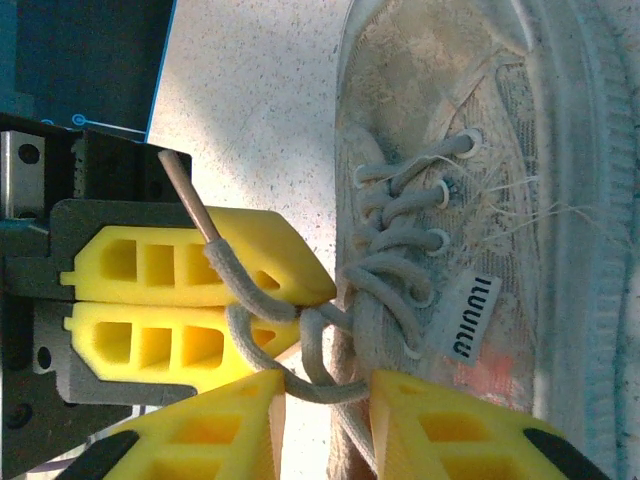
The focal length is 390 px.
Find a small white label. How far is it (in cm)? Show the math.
Position in the image: (463, 312)
Edge pixels: (448, 356), (476, 272)
Apparent size = sqrt((476 - 448)^2 + (356 - 272)^2) = 89 px
True size ≈ 2.6 cm
Depth = focal length * true size / apparent size = 390 * 2.6 / 89 = 11.4 cm
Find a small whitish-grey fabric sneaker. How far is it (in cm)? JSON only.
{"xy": [485, 154], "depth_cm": 11.2}
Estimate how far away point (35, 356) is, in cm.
10.6
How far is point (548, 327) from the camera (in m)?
0.104
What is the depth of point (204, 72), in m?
0.423
